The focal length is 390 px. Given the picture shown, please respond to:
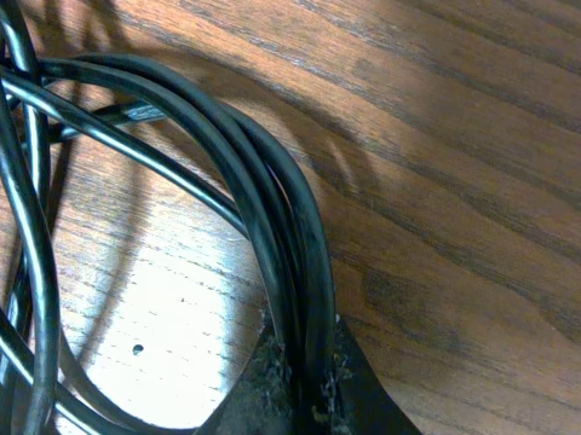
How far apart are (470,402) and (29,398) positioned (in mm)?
110

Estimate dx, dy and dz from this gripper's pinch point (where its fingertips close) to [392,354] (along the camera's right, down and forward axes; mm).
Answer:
(24, 0, 3)

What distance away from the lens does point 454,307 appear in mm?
97

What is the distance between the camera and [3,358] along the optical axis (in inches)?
3.88

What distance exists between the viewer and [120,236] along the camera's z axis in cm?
10.1

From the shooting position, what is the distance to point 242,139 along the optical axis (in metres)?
0.088

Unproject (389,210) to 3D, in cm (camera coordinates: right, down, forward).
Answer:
(2.4, -0.2, 9.6)

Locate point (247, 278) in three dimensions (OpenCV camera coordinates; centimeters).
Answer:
(-1.1, 1.5, 10.0)

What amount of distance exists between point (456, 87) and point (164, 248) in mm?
83

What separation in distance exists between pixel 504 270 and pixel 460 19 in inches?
2.44

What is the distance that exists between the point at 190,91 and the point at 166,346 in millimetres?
64

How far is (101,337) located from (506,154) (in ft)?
0.370

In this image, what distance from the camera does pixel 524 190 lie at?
9.4 cm

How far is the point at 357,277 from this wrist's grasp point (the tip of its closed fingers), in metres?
0.025

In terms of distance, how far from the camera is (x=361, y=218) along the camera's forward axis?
9.7 cm

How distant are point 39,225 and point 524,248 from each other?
115 mm

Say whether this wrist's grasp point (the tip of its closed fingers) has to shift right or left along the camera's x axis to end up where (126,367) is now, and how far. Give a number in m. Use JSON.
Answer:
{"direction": "left", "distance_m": 0.045}

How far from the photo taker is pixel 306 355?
0.086 meters

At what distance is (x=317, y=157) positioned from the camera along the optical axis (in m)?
0.097

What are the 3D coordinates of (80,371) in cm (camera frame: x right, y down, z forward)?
(-5.5, 4.0, 10.3)

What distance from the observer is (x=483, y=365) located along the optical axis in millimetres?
97
